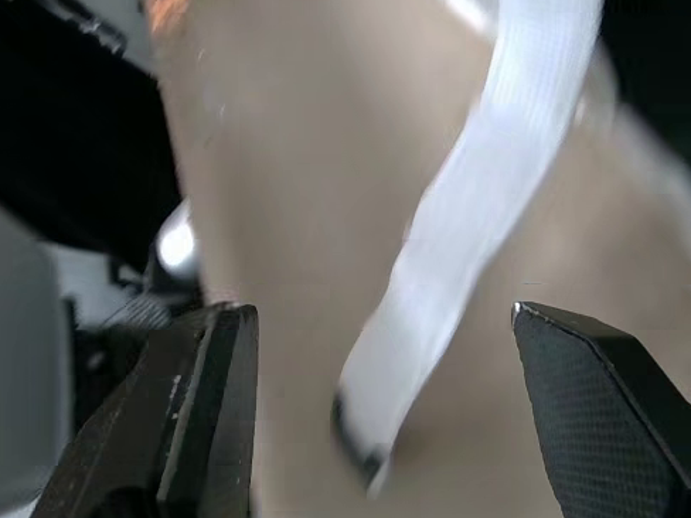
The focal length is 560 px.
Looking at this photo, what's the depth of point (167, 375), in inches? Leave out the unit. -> 2.8
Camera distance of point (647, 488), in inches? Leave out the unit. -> 2.5
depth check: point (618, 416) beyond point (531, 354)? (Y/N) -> N
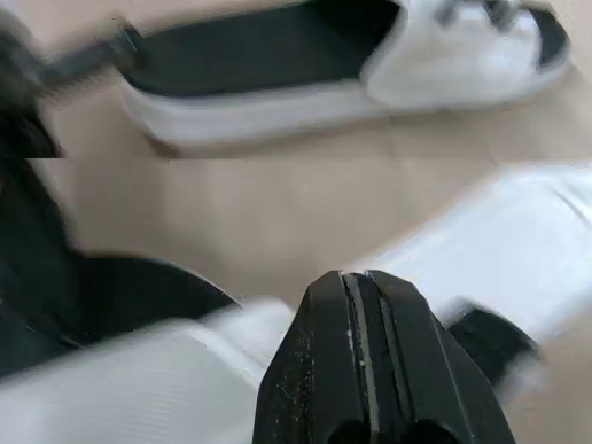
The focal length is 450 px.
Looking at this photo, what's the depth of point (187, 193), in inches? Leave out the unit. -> 8.0
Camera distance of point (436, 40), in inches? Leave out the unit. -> 7.8
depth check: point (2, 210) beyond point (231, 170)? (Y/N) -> N
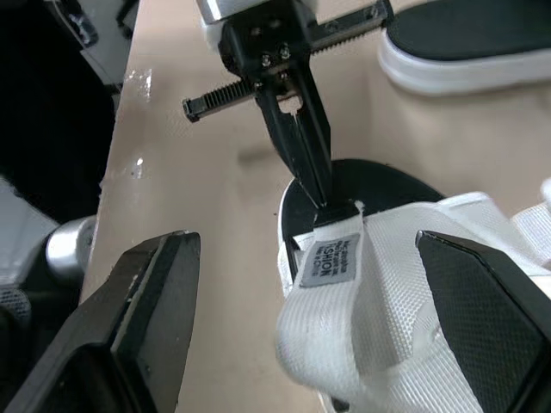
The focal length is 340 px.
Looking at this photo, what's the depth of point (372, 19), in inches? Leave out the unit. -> 6.4
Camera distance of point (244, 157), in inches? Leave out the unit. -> 9.0
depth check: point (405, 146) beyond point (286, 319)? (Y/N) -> Y
